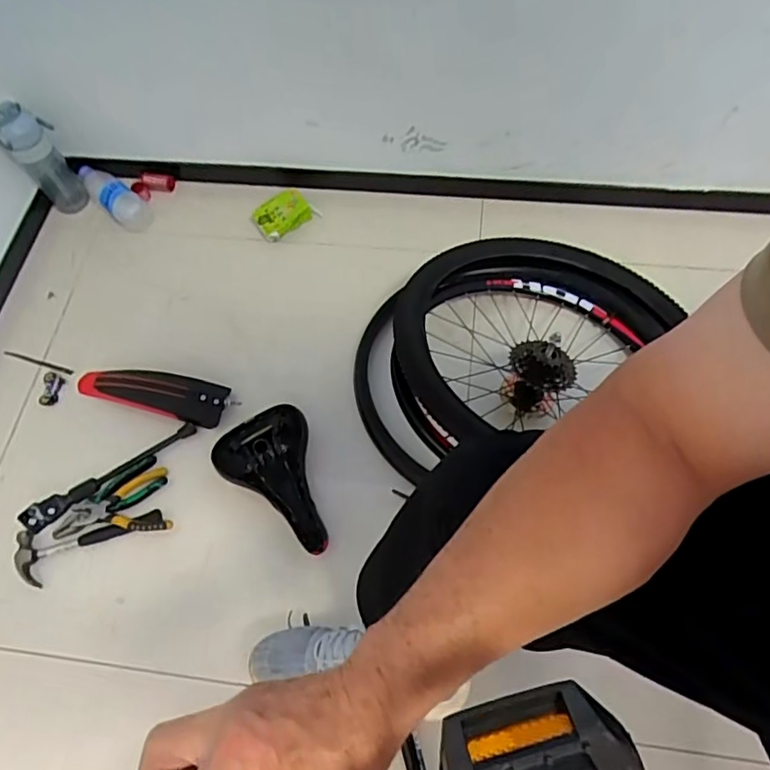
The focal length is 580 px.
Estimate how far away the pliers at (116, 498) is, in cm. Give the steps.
Edge pixels: (52, 538), (166, 469)
Actual size across the line of sight: about 21.6 cm
Size in pixels = sqrt((166 - 52)^2 + (538 - 469)^2) = 133 px
Depth = focal length * actual size / size in pixels = 580 * 21.6 / 133 = 94.2 cm
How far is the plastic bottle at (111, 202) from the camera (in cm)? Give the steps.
Edge pixels: (81, 167), (148, 226)
Actual size across the line of sight: about 17.8 cm
Size in pixels = sqrt((148 - 81)^2 + (226 - 167)^2) = 89 px
Depth = focal length * actual size / size in pixels = 580 * 17.8 / 89 = 116.0 cm
